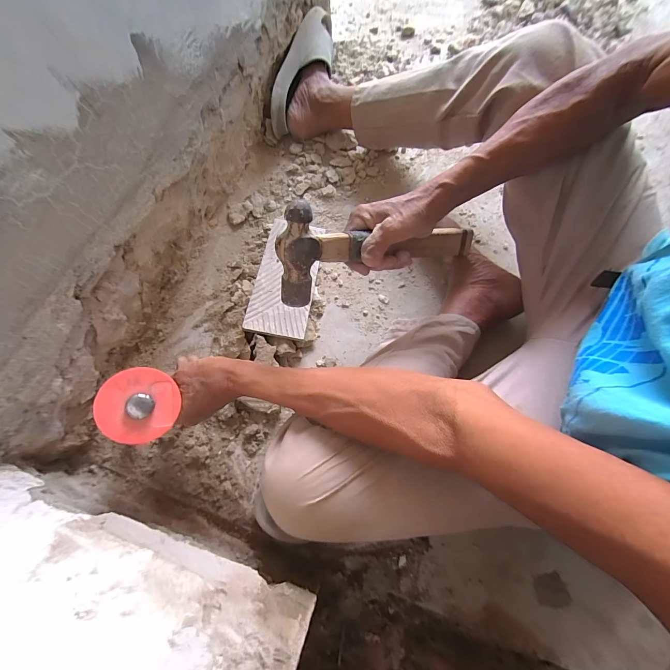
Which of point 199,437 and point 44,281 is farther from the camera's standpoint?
point 199,437

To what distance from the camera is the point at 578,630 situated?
1.220ft

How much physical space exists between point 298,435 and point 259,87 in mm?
601

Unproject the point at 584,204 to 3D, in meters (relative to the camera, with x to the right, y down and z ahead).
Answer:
(0.289, -0.151, 0.370)

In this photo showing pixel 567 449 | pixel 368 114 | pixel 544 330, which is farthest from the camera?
pixel 368 114

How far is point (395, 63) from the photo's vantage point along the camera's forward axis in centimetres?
72.7

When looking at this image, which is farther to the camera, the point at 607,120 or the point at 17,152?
the point at 607,120

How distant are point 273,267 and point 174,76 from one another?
26.3 cm

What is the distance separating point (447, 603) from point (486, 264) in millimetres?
451

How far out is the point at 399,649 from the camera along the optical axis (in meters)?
0.409

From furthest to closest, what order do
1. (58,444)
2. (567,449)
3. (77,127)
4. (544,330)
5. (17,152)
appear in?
(58,444) > (544,330) > (77,127) > (17,152) > (567,449)

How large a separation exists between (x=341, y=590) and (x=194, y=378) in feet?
1.053

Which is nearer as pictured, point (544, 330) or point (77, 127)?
point (77, 127)

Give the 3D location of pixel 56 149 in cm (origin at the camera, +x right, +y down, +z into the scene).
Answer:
(-25.6, -17.0, 29.5)

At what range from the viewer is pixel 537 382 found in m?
0.339

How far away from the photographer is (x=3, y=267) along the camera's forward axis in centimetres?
28.5

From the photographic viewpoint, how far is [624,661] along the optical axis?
36.1 centimetres

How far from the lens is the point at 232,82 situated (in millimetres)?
484

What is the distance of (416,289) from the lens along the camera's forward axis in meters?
0.543

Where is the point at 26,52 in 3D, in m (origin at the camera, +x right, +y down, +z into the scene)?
(-0.248, -0.227, 0.257)

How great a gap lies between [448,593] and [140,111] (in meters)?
0.666

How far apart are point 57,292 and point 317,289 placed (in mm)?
338

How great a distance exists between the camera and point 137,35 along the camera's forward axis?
32.7 centimetres
